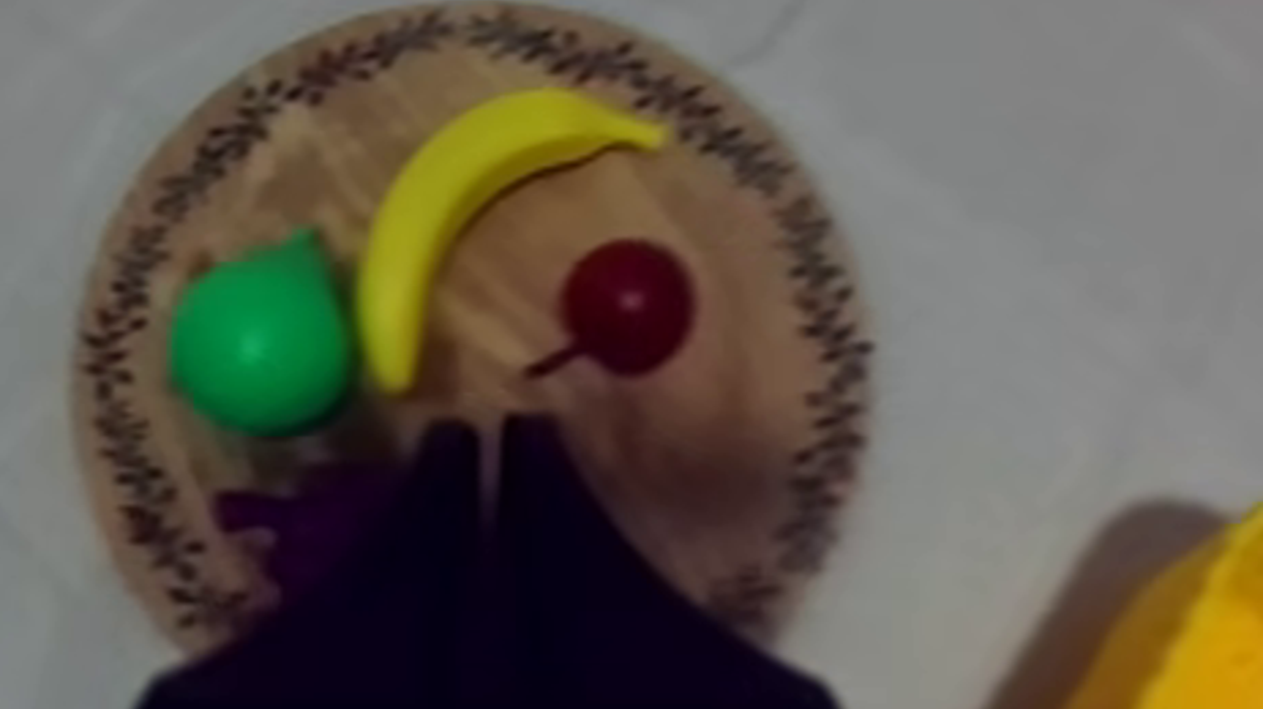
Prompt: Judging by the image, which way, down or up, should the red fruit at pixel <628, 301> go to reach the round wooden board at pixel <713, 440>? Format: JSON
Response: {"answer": "down"}

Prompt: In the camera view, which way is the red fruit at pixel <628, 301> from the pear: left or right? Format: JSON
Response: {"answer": "right"}

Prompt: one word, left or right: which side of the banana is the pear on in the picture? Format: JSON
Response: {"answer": "left"}

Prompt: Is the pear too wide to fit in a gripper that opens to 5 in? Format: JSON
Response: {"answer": false}

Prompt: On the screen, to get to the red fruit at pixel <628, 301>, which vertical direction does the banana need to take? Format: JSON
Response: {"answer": "down"}

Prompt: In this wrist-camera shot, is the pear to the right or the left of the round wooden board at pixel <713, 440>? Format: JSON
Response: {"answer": "left"}

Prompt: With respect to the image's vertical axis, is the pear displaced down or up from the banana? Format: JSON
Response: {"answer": "down"}

